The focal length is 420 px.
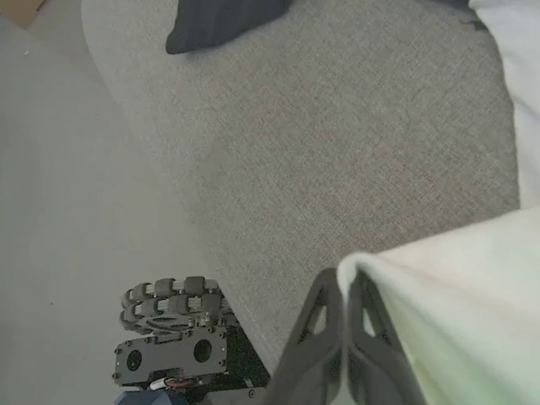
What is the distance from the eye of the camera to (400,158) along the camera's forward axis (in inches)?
6.24

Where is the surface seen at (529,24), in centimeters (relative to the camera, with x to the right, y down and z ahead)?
(9.2, -6.3, 14.1)

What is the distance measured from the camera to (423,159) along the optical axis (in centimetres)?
15.3

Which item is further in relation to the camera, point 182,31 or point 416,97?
point 182,31

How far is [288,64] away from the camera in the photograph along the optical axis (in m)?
0.210

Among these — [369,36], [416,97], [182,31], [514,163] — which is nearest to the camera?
[514,163]

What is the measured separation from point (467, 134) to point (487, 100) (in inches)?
0.58

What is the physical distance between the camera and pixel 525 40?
0.142 metres

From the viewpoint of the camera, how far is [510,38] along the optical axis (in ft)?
0.480

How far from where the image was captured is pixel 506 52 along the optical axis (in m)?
0.146

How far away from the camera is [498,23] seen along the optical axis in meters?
0.151

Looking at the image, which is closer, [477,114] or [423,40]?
[477,114]

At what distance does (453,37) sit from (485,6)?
0.61 inches

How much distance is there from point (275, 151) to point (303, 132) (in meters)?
0.017

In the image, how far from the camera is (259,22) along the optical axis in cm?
23.7

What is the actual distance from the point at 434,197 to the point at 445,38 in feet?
0.221

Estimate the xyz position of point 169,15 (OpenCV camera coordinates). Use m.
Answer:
(-0.064, -0.120, 0.288)

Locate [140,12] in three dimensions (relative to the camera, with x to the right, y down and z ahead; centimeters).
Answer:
(-8.8, -13.1, 31.0)

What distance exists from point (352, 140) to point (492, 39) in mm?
65

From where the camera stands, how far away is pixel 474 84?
0.151 metres

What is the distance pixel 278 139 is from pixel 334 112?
0.031m

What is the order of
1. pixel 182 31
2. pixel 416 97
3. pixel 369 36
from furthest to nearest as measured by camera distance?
pixel 182 31 > pixel 369 36 > pixel 416 97
